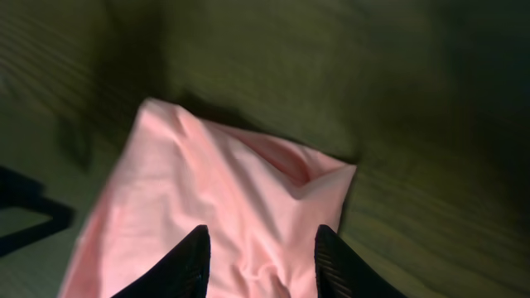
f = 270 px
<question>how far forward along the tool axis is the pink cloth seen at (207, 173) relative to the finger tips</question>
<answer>About 0.115 metres.</answer>
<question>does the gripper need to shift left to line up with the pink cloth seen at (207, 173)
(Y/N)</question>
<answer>Y.</answer>
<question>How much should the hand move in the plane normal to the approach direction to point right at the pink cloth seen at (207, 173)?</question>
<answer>0.045 metres left; 0.037 metres down.</answer>
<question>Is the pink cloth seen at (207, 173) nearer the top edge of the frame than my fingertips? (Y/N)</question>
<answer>Y.</answer>
